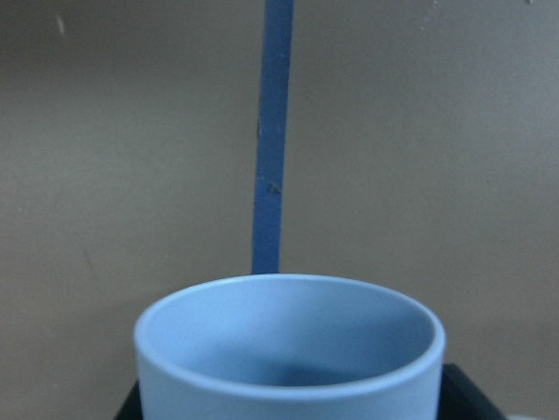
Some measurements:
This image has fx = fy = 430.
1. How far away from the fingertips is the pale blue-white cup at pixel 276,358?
2.0 cm
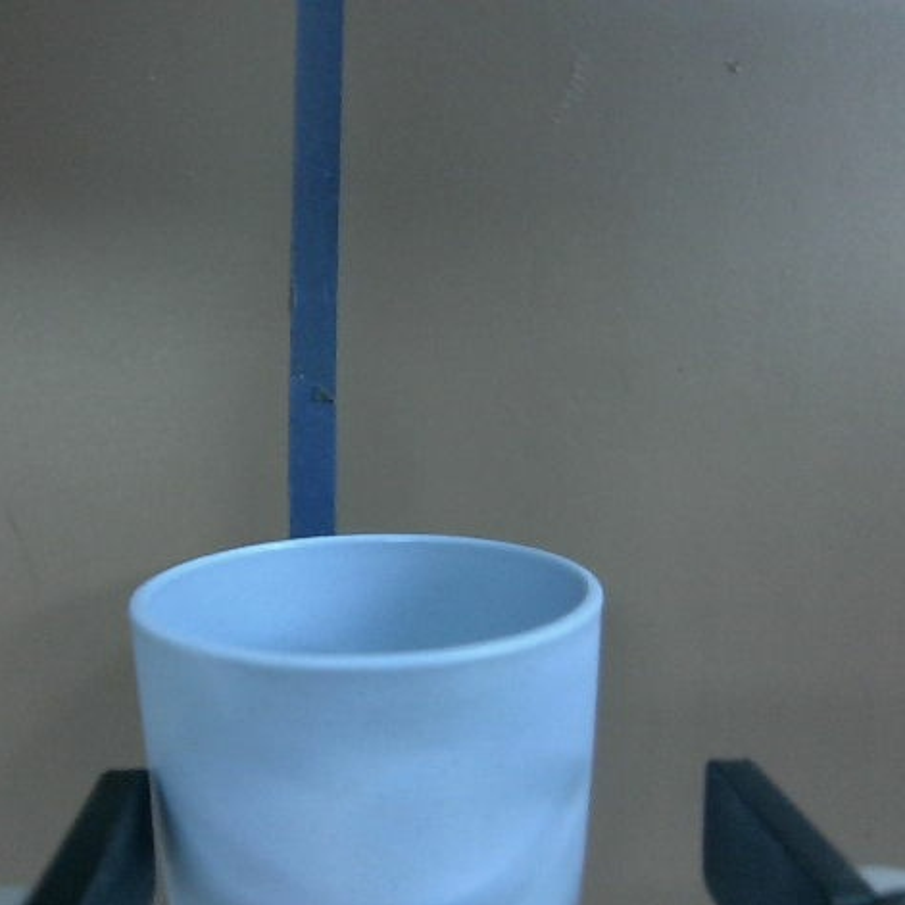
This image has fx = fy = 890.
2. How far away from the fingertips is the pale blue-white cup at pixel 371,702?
4.0 cm
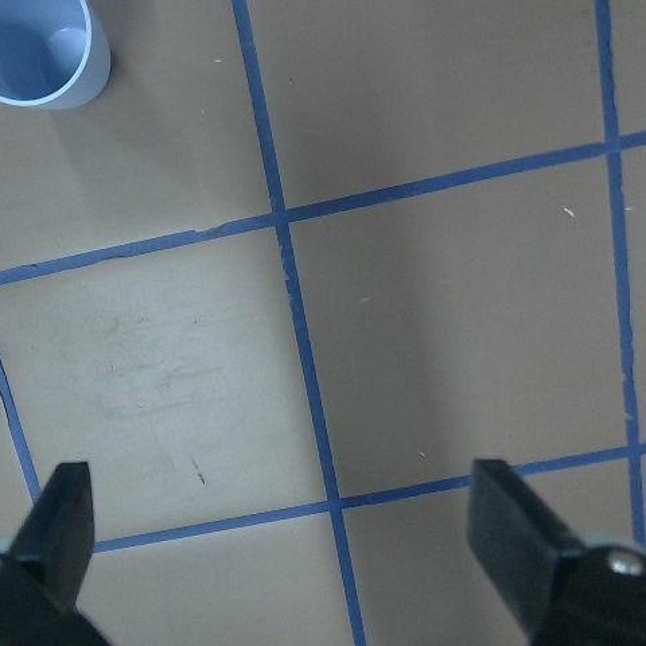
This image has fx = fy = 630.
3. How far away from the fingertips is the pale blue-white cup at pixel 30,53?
38.2 cm
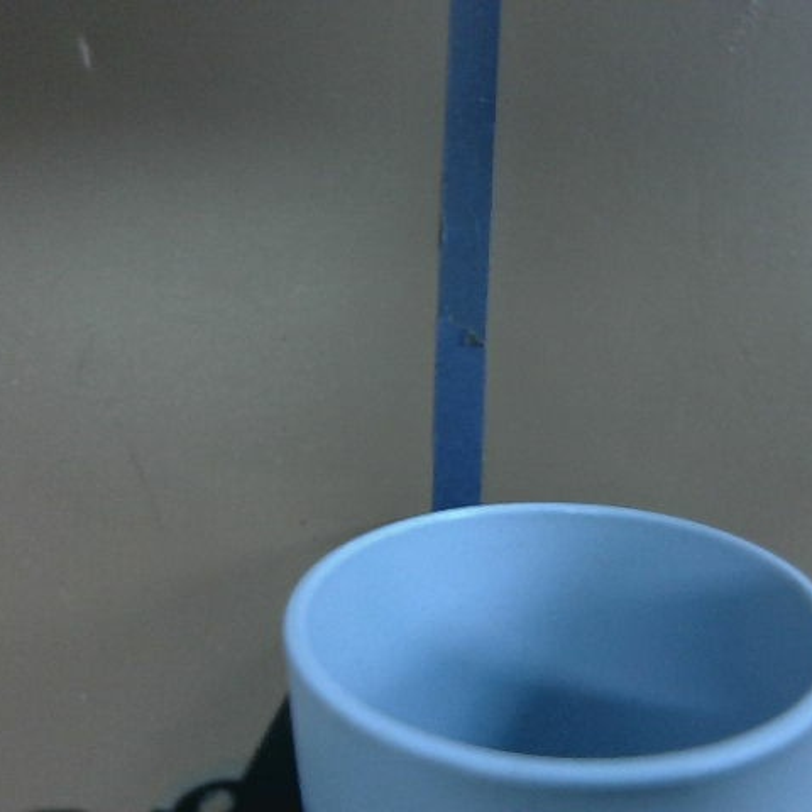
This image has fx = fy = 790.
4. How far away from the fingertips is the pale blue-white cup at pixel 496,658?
1.2 cm
